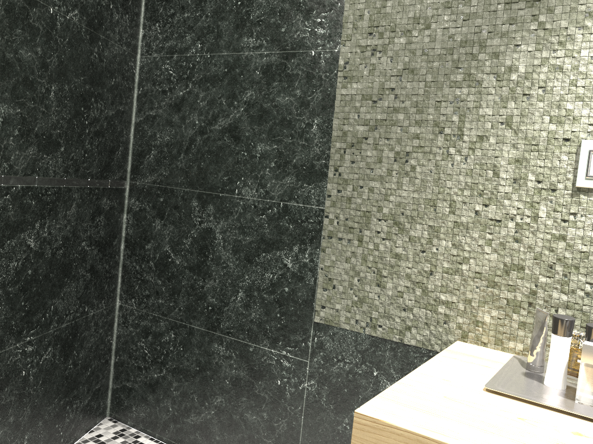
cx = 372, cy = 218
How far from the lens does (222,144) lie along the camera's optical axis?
1.99 m

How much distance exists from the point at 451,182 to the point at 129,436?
176 centimetres

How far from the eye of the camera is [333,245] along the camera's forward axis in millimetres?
1748

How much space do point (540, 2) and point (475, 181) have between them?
0.54 metres

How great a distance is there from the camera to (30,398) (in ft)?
5.72

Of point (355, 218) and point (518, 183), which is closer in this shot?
point (518, 183)

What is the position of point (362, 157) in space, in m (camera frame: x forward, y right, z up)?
(1.70, -0.03, 0.20)

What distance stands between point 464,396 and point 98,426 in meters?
1.85

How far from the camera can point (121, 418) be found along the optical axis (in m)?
2.26

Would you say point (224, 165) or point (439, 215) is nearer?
point (439, 215)

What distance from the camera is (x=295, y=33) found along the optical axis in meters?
1.83

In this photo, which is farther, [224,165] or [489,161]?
[224,165]

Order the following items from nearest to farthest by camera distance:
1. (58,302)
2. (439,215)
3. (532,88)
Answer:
(532,88)
(439,215)
(58,302)

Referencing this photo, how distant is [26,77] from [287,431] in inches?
57.2

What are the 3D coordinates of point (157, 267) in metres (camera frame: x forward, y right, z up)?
(2.15, -0.91, -0.21)

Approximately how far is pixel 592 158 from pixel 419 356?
2.57 ft

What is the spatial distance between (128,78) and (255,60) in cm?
64

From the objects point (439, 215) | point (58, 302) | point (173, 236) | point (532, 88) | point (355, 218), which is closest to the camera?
point (532, 88)

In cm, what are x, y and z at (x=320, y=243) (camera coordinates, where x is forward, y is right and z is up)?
(178, -18, -9)

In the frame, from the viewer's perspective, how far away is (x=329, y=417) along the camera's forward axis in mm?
1758

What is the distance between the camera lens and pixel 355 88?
5.62 ft

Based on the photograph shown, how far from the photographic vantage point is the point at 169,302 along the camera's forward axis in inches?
83.5

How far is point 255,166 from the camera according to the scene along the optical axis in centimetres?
191
